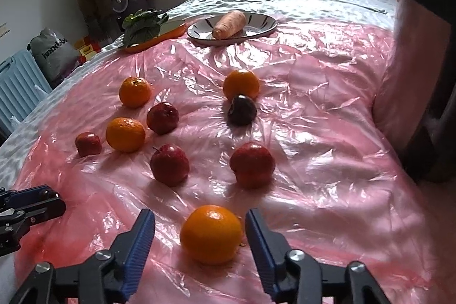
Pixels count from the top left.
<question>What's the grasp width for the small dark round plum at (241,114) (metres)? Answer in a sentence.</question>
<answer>A gripper closing on the small dark round plum at (241,114) needs an opening of about 0.027m.</answer>
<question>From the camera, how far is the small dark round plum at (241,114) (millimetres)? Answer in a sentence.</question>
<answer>The small dark round plum at (241,114) is at a depth of 201mm.</answer>
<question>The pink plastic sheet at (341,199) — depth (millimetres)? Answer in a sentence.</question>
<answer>The distance between the lens and the pink plastic sheet at (341,199) is 127mm.</answer>
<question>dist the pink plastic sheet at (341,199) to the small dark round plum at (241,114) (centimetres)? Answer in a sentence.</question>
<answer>Going straight from the pink plastic sheet at (341,199) to the small dark round plum at (241,114) covers 11.9cm.</answer>
